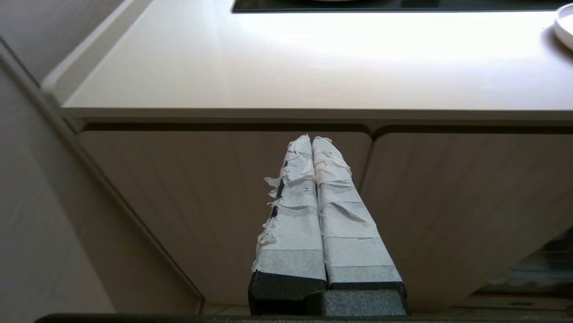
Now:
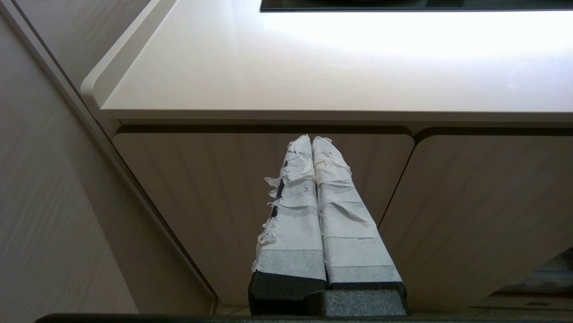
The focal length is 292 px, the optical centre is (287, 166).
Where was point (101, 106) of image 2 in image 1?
[63, 104]
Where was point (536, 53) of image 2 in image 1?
[497, 52]
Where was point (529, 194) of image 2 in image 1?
[494, 192]
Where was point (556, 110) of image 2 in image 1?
[508, 108]
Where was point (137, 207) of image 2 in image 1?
[112, 204]
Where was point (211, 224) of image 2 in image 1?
[186, 222]
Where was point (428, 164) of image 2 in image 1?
[389, 161]
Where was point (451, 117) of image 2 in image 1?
[406, 115]
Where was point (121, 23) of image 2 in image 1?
[93, 23]
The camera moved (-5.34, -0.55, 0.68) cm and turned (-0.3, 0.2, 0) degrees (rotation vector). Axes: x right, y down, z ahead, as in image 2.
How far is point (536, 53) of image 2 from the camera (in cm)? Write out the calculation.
In image 1: (497, 52)
Lens distortion: small
With the camera's turn undone = (497, 52) rotated by (0.3, -0.2, 0) degrees = (496, 51)
Shift in x = 496 - 536 = -40 px
Pixels from centre = 496 - 287 = 209 px
Depth = (focal length × move right - pixels from centre × move ahead) / shift = (292 × (-5.34) - 209 × 0.68) / (-40) = (-1559.28 - 142.12) / (-40) = -1701.4 / (-40) = 42.5 cm
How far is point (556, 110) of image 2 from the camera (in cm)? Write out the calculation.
In image 1: (508, 108)
Lens distortion: small
With the camera's turn undone = (508, 108) rotated by (0.3, -0.2, 0) degrees = (507, 107)
Shift in x = 507 - 556 = -49 px
Pixels from centre = 507 - 287 = 220 px
Depth = (focal length × move right - pixels from centre × move ahead) / shift = (292 × (-5.34) - 220 × 0.68) / (-49) = (-1559.28 - 149.6) / (-49) = -1708.88 / (-49) = 34.9 cm
